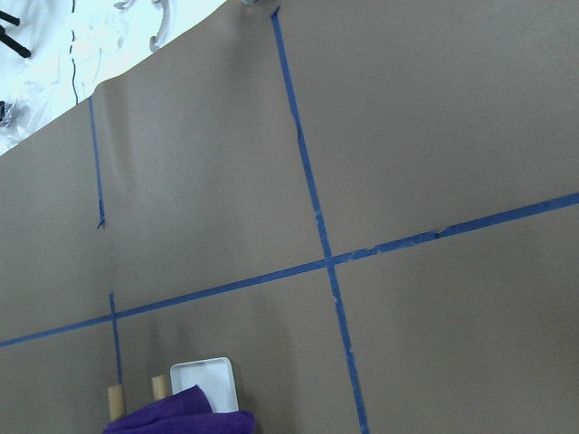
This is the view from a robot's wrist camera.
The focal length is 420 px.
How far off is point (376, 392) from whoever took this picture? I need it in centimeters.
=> around 46.1 centimeters
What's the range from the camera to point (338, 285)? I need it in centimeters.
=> around 49.4 centimeters
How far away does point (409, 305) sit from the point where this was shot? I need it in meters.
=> around 0.450 meters
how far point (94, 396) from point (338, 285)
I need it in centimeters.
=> around 49.2 centimeters
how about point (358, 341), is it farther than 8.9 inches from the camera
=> yep
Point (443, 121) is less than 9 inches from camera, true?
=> nope
